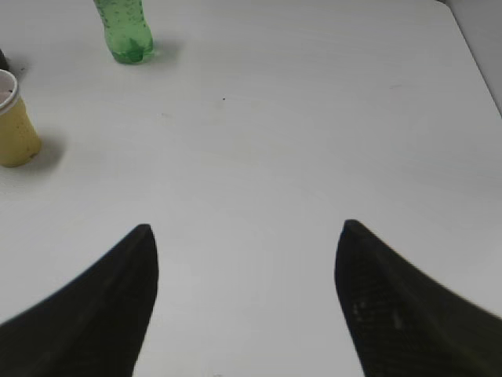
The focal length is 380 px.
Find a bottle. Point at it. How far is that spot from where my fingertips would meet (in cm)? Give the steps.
Where the fingertips would meet: at (249, 255), depth: about 12.1 cm
Bottle: at (128, 34), depth: about 48.8 cm
Ahead = object depth - fingertip depth = 48.8 - 12.1 = 36.7 cm
Right of the fingertips: about -15.6 cm
Down from the fingertips: about -20.1 cm
Total distance = sqrt(ahead^2 + right^2 + down^2) = sqrt(36.7^2 + (-15.6)^2 + (-20.1)^2) = 44.7 cm
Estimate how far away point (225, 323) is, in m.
0.320
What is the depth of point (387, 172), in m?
0.410
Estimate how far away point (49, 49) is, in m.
0.541
